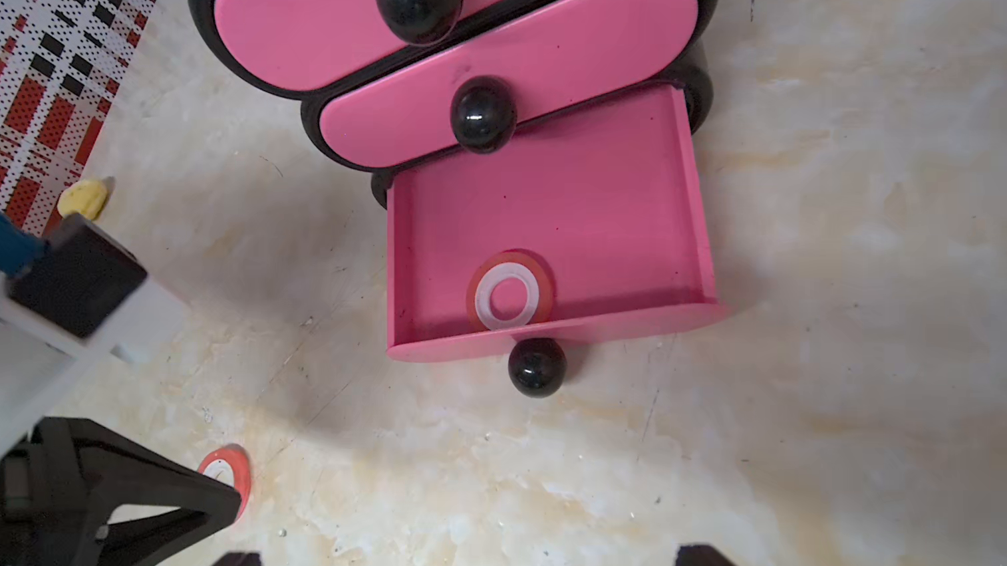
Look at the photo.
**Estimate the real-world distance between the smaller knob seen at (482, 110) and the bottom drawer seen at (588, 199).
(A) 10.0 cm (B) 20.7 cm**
A

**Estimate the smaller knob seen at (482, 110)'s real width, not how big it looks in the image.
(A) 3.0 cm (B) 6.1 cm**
A

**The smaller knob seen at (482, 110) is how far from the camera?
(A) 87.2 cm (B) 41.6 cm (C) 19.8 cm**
C

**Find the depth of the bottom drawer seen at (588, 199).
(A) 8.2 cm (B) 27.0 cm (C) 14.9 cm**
B

